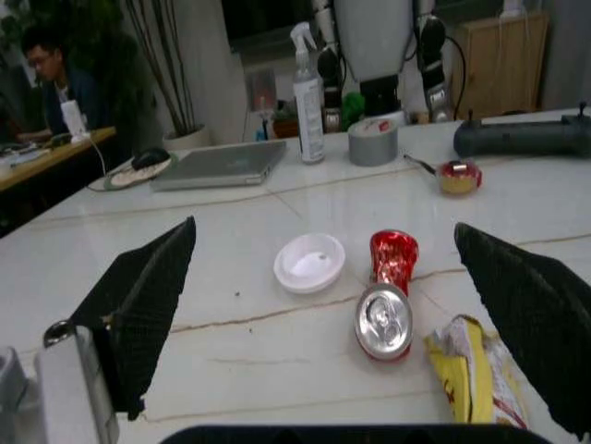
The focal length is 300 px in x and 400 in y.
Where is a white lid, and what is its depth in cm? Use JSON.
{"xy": [308, 264], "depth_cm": 41.1}
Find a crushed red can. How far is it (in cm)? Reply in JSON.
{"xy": [382, 314], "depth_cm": 28.6}
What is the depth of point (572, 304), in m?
0.071
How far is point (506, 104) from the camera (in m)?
1.829
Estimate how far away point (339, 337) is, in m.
0.319
